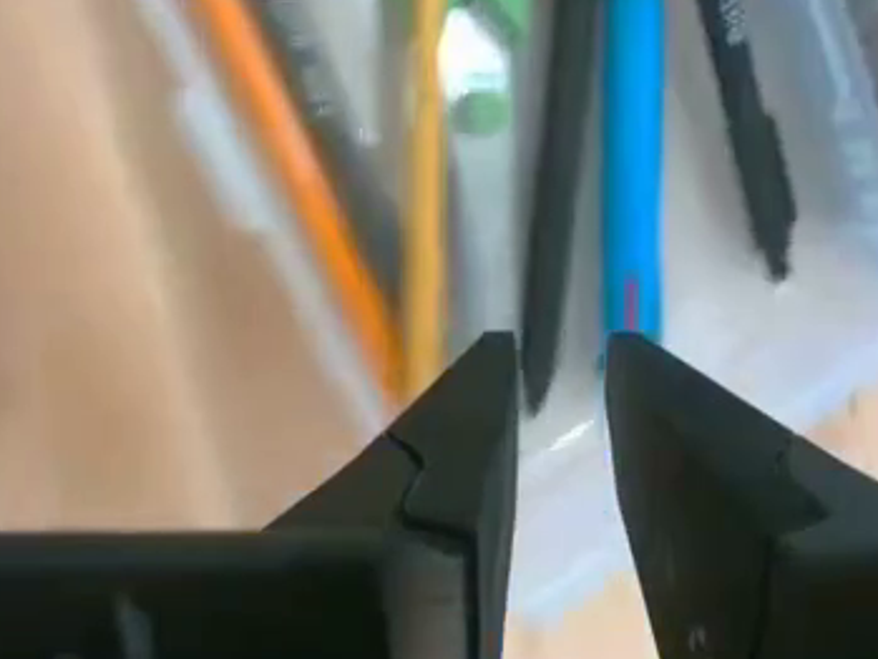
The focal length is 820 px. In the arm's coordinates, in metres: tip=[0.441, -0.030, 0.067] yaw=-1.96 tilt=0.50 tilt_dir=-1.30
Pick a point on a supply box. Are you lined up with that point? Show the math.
Supply box: at (861, 305)
Going straight down, the gripper lands at: (418, 302)
Gap right in the picture ≈ 0.113 m
Gap up in the picture ≈ -0.007 m
Picture right, in the arm's axes = (cos(yaw), sin(yaw)) = (cos(-1.96), sin(-1.96)) = (-0.379, -0.925)
Picture up, in the arm's axes = (-sin(yaw), cos(yaw)) = (0.925, -0.379)
Move = gap right × picture right + gap up × picture up = 0.113 × (-0.379, -0.925) + (-0.007) × (0.925, -0.379) = (-0.049, -0.102) m
Goal = tip + move = (0.441, -0.030) + (-0.049, -0.102) = (0.392, -0.132) m
Length of the move = √((-0.049)² + (-0.102)²) = 0.113 m
Lined up (within 0.02 m)? 0.113 ≥ 0.02, so no
